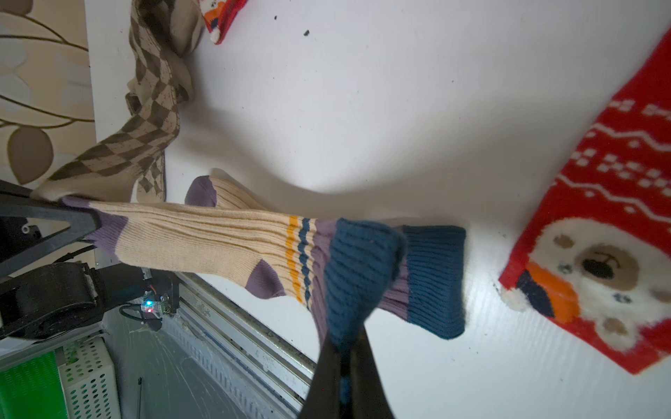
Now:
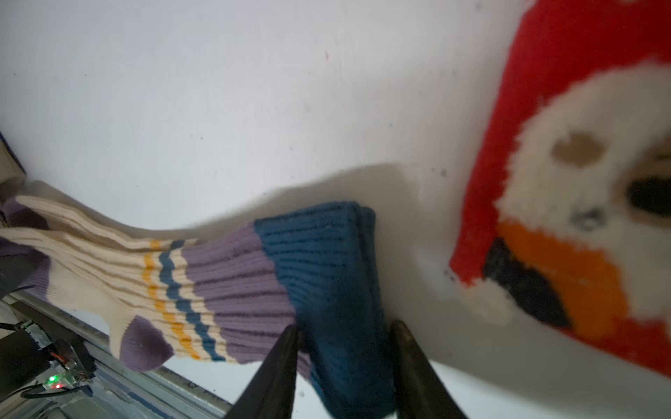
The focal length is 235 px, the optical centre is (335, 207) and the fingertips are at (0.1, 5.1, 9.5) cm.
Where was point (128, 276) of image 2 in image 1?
[270, 228]
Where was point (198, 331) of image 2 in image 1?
[305, 282]
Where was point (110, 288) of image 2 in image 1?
[240, 239]
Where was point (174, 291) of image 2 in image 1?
[303, 246]
